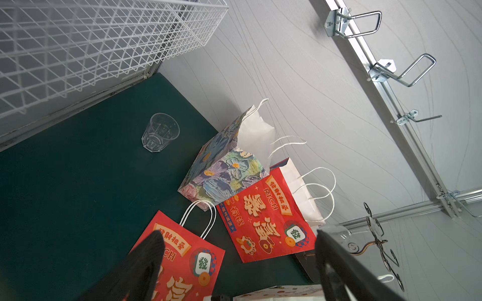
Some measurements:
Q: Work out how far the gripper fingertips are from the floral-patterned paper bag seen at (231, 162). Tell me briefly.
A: roughly 29.2 centimetres
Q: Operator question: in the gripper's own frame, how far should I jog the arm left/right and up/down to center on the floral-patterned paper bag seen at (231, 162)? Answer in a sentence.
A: Move 1.4 centimetres to the left and 11.9 centimetres down.
